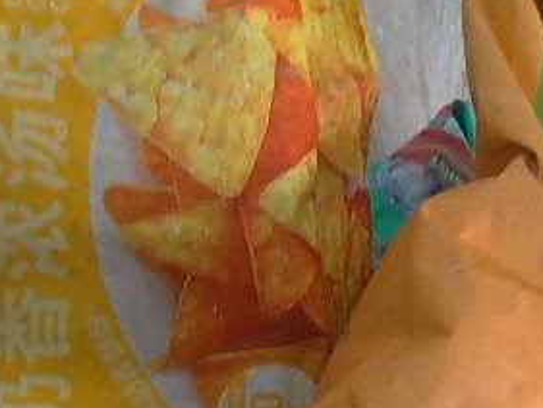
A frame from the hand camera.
How far back from the lens is point column 28, row 109?
About 0.128 m.
Can you estimate how far the large orange packet at column 495, row 405 is from point column 147, row 258?
About 0.063 m.
is the large orange packet at column 495, row 405 closer than 0.2 m to the camera
True or false?
True.
Please report how much more distance separates the camera from point column 370, row 227 than from point column 145, row 298.
About 0.028 m.
